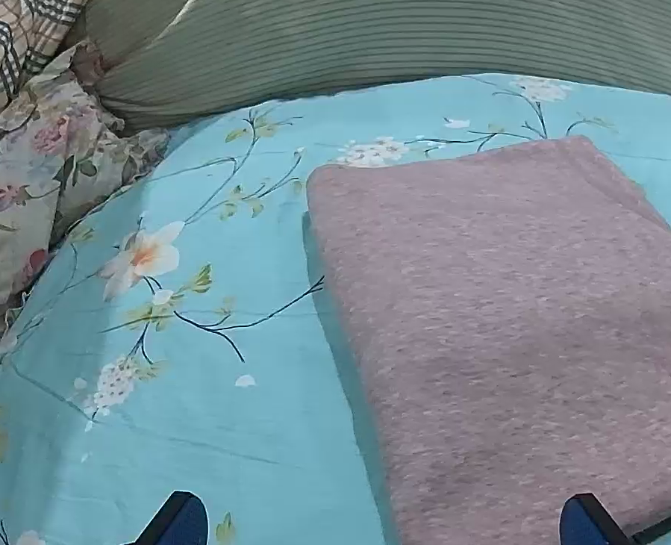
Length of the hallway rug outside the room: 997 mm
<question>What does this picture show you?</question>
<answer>It shows a folded piece of mauve cloth on a flowery light-blue sheet, with cushions or bedding around the edges and two gripper tips at the bottom.</answer>
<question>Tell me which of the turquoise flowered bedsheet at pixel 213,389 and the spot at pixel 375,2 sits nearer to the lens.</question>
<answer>The turquoise flowered bedsheet at pixel 213,389.</answer>
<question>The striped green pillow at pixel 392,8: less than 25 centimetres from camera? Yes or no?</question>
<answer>No.</answer>
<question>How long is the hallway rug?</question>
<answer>997 mm</answer>
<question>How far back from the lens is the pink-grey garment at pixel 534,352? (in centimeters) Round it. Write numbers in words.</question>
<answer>Twenty centimetres.</answer>
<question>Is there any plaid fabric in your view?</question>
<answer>Yes, there is some plaid fabric in the upper left corner.</answer>
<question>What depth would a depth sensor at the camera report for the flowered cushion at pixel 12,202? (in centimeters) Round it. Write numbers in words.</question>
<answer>Forty-two centimetres.</answer>
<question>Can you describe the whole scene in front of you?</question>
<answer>A folded, heathered pinkish-grey piece of fabric lies on a turquoise sheet printed with flowers and branches. Behind it is a green striped fabric surface, and on the left are a ruffled floral cushion and some plaid fabric. The tips of my gripper show at the bottom edge.</answer>
